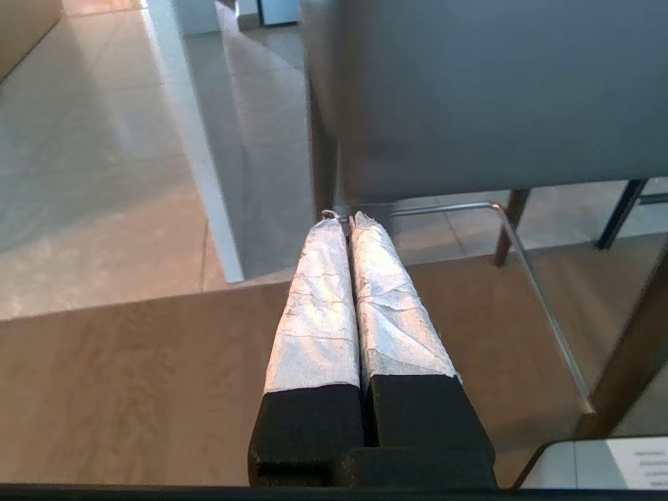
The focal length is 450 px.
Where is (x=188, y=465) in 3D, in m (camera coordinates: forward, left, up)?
(0.733, 0.244, -0.360)

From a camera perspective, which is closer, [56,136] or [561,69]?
[561,69]

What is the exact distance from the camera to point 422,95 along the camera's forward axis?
29.8cm

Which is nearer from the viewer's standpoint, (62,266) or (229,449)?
(229,449)

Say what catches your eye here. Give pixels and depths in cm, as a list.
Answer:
- metal footrest (538, 292): 81.4 cm

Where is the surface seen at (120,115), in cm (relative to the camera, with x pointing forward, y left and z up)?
(166.6, 81.4, 51.1)

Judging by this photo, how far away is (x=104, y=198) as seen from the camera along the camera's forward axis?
4.197ft

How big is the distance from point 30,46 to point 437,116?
2.71 meters

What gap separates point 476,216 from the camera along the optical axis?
1169mm

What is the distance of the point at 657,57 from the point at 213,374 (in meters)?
0.79

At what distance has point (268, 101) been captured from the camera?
166.9 centimetres

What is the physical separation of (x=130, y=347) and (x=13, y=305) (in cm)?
34.3

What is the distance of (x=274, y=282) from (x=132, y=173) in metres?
0.68

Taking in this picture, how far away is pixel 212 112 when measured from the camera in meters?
0.85

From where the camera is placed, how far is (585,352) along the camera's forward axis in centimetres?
88.3

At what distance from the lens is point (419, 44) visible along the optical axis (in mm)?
275

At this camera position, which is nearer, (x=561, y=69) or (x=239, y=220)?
(x=561, y=69)

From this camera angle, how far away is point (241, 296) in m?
1.00
